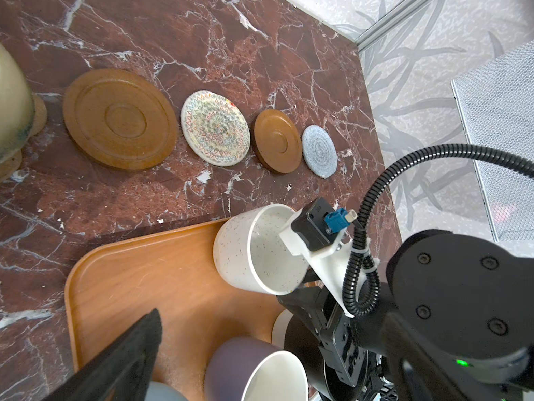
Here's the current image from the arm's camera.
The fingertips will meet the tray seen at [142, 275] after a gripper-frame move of 13.4 centimetres left, 9.3 centimetres down and 12.4 centimetres forward.
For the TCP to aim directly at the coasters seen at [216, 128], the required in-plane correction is 7.5 centimetres left and 2.0 centimetres up.
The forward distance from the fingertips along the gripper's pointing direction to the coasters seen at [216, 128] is 27.7 centimetres.
